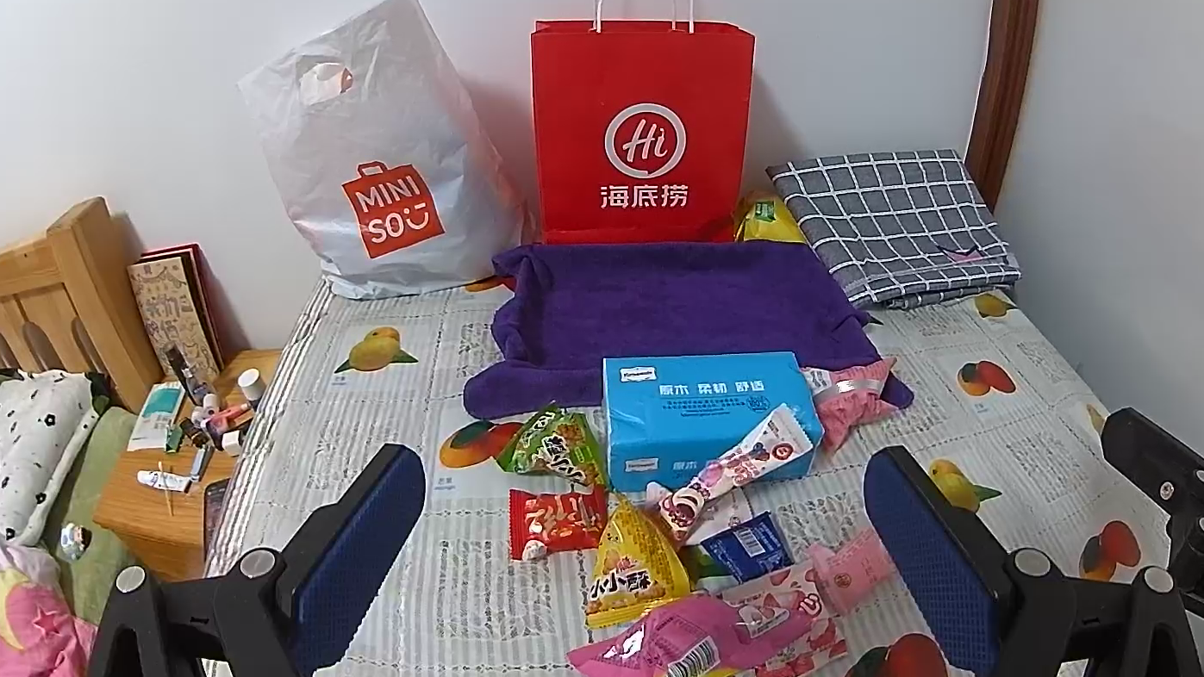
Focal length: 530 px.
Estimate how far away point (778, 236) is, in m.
0.62
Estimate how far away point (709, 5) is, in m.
0.57
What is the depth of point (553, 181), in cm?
54.9
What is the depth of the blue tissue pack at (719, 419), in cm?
38.1
